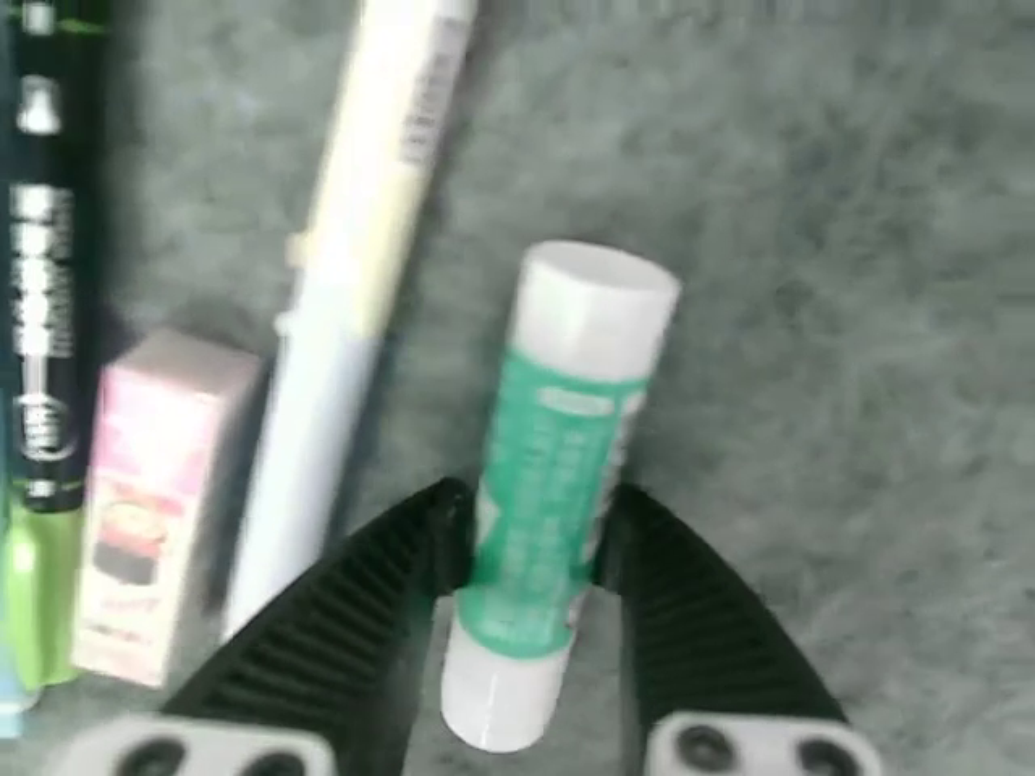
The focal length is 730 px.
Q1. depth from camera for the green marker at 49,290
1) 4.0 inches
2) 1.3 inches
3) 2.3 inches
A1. 1)

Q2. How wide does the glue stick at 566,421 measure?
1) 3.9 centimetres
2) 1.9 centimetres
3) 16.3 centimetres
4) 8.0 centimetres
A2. 2)

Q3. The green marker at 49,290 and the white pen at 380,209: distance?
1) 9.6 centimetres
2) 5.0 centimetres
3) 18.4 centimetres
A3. 2)

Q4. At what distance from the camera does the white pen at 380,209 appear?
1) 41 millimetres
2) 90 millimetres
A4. 2)

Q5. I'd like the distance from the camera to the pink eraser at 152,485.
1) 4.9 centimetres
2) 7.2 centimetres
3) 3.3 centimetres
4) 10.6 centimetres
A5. 4)

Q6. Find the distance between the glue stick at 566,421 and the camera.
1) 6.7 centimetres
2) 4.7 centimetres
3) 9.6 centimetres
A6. 3)

